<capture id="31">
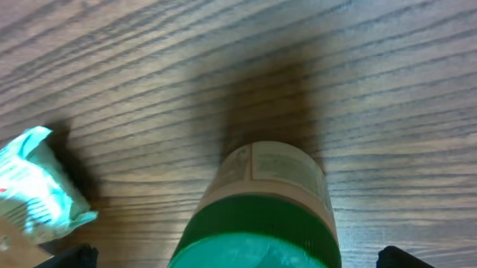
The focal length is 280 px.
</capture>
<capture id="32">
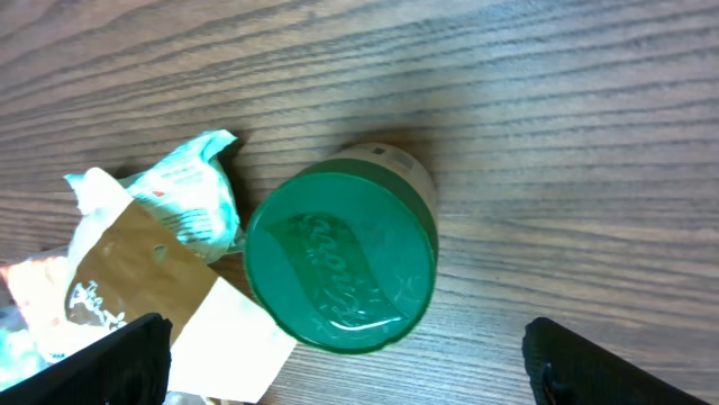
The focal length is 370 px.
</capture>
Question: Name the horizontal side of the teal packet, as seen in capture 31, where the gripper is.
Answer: right

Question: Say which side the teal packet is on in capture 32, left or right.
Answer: left

